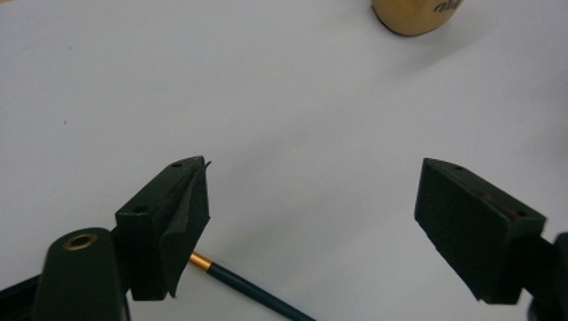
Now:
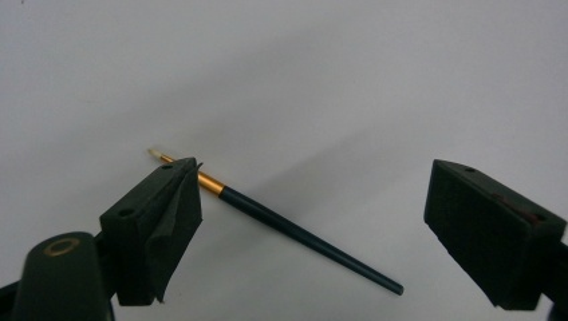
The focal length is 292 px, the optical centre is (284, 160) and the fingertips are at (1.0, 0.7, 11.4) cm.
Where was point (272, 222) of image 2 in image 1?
[254, 294]
